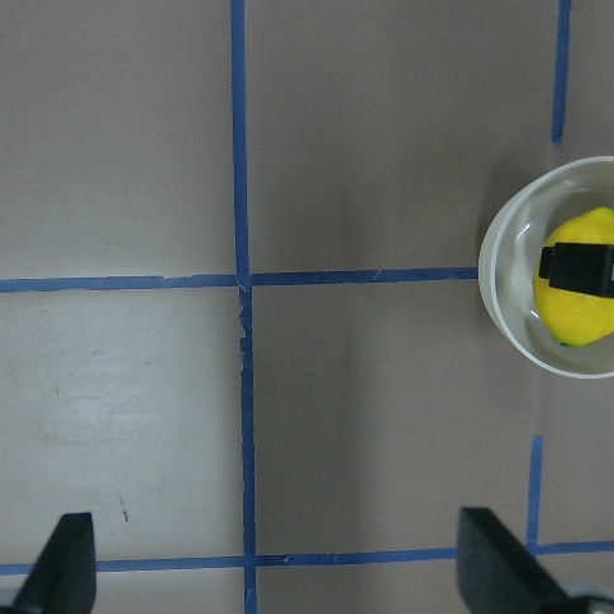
Left of the end effector or right of it, where's the bowl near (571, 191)?
Answer:
It's right for the bowl.
left or right of the gripper, the lemon?
Answer:
Right, that's it.
What's the forward offset of the bowl from the fingertips along the tool axis?
Answer:
31.3 cm or so.
Teleop check — nudging the hand 10 cm forward, would it still be short of the lemon?
Answer:
Yes.
